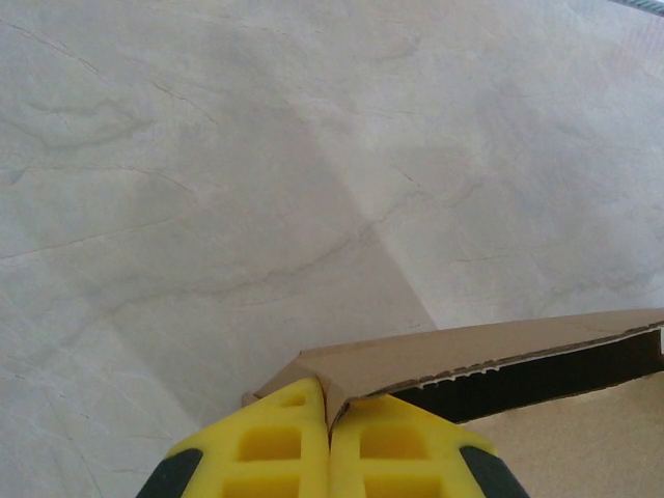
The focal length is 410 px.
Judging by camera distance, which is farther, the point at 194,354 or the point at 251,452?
the point at 194,354

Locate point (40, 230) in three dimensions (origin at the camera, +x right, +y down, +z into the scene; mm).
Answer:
(-165, -11, 234)

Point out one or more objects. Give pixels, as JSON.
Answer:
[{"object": "box wall", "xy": [467, 353]}]

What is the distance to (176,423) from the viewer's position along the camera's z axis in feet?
0.755

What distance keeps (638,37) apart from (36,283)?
0.631 m

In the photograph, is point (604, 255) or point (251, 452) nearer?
point (251, 452)

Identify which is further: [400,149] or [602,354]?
[400,149]

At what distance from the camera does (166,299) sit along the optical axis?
9.65 inches

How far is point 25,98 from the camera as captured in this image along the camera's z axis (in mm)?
250

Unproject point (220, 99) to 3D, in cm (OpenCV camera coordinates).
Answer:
(-7.5, -10.8, 28.9)

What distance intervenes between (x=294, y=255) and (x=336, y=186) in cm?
6.3

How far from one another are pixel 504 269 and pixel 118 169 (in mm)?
291

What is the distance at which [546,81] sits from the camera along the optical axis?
398mm

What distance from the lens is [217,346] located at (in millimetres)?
247

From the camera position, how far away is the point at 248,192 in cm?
27.8

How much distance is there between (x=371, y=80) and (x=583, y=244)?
0.770ft

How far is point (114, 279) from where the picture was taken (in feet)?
0.785

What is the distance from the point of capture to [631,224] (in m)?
0.384
